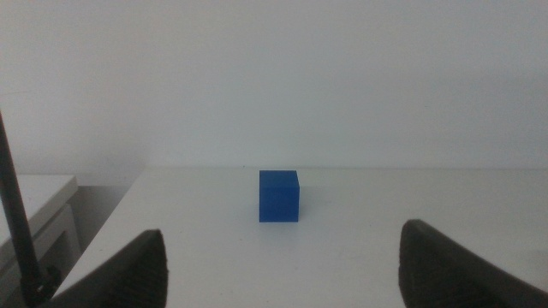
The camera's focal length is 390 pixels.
How far does the blue cube near (280, 196) extend at its longest? Roughly is fine.

69 millimeters

Estimate the camera's range to the blue cube near (280, 196). Roughly is fine.

478 millimeters

Not the length, the width: how wide is the blue cube near (280, 196)? Roughly is fine.

49 millimeters

